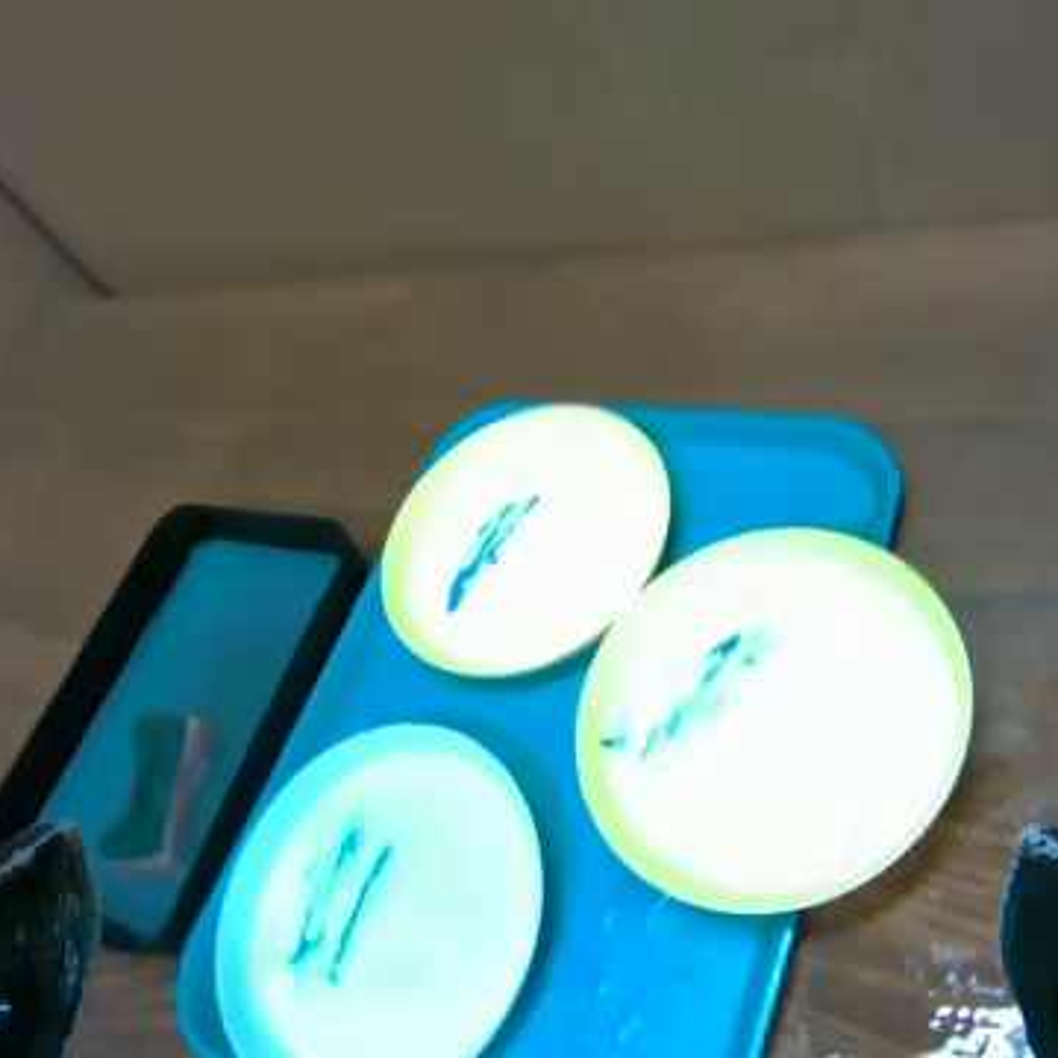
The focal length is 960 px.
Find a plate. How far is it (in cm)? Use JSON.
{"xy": [777, 680], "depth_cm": 45.8}
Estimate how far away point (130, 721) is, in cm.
63.3
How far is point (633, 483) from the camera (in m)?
0.563
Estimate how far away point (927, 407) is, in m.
0.522
